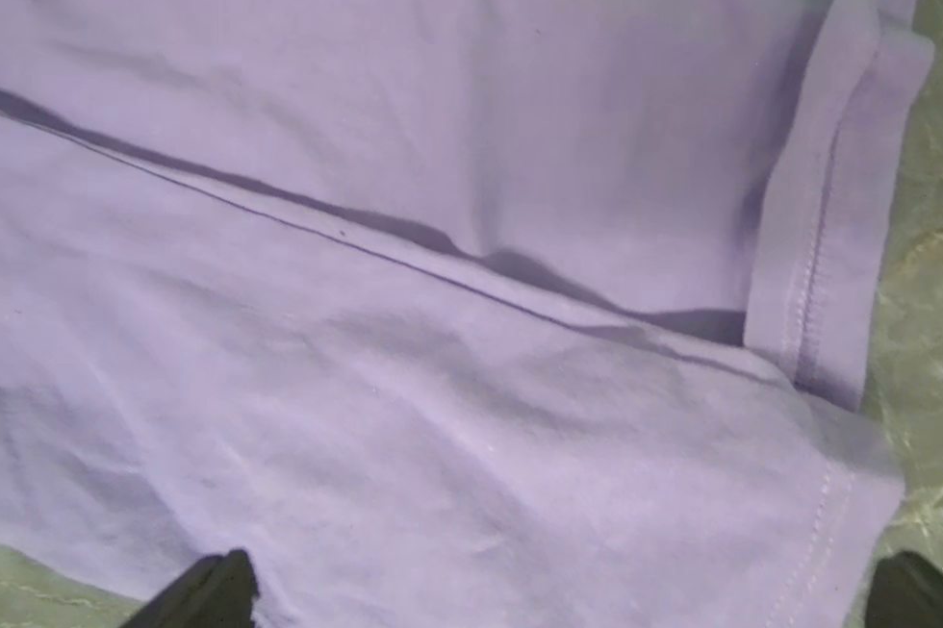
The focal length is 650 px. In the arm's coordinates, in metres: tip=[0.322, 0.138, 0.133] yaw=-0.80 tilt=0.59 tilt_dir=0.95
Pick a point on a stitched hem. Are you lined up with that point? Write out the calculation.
Stitched hem: pixel (818, 284)
Spot straight below the gripper: (606, 427)
Error right in the image ~ 0.069 m
Error up in the image ~ 0.044 m
Image right, in the arm's axes = (cos(yaw), sin(yaw)) = (cos(-0.80), sin(-0.80)) = (0.697, -0.717)
Image up, in the arm's axes = (-sin(yaw), cos(yaw)) = (0.717, 0.697)
Move = error right * image right + error up * image up = 0.069 * (0.697, -0.717) + 0.044 * (0.717, 0.697) = (0.080, -0.019) m
Goal = tip + move = (0.322, 0.138) + (0.080, -0.019) = (0.402, 0.119) m
Length of the move = sqrt(0.080**2 + (-0.019)**2) = 0.082 m
Lined up (within 0.02 m)? 0.082 >= 0.02, so no
